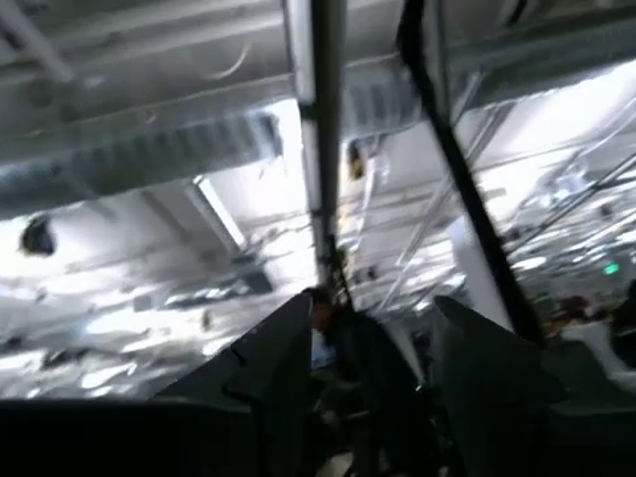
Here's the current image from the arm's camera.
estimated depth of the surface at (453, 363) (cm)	9
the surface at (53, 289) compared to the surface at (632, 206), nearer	surface at (53, 289)
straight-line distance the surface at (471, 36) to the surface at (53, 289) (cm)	296
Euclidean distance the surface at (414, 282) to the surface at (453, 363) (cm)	393
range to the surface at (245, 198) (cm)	256
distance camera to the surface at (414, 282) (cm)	390
